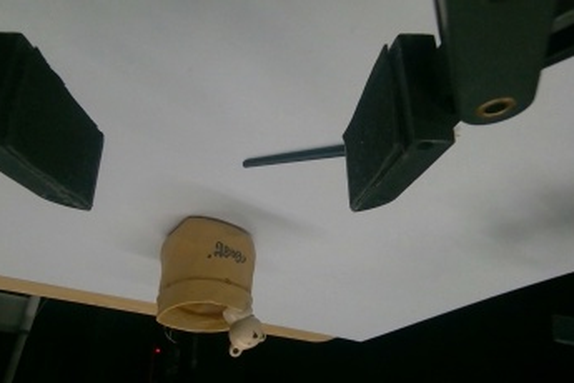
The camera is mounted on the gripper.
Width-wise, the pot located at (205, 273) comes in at 3 in.
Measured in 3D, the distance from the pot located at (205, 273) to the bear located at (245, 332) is 2 in.
